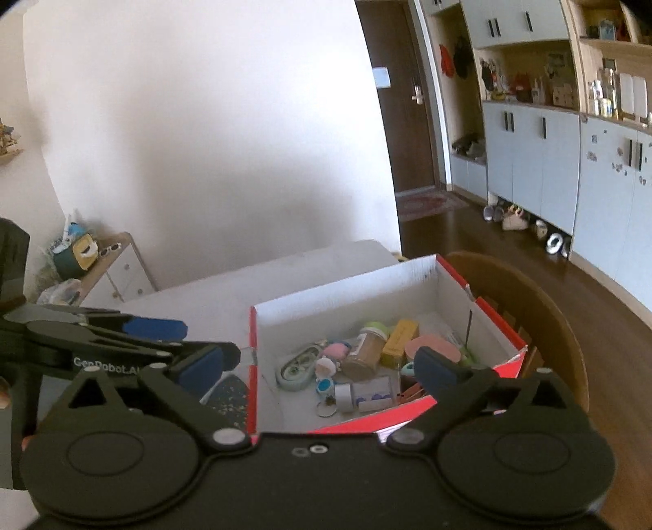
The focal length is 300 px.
farther object (the point at (x=455, y=146) | the yellow carton at (x=399, y=341)) - The point at (x=455, y=146).
distance camera to the green-lidded jar at (x=365, y=353) - 366 millimeters.
camera-to-small sideboard at (x=118, y=269) distance - 1054 millimeters.
